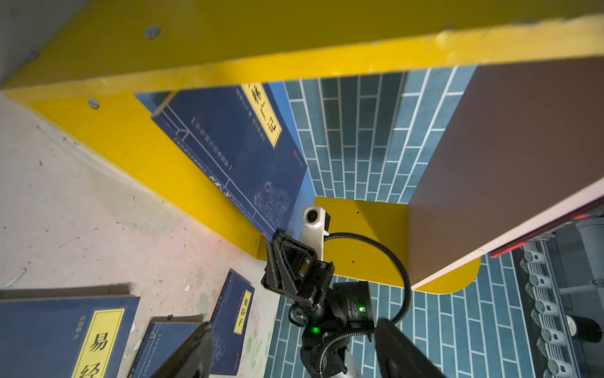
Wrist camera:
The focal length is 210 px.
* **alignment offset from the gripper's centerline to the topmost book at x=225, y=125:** Left 59 millimeters, then up 62 millimeters.
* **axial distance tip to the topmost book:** 124 millimeters.
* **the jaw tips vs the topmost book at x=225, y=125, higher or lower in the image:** Lower.
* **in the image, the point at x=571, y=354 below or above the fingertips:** Below.
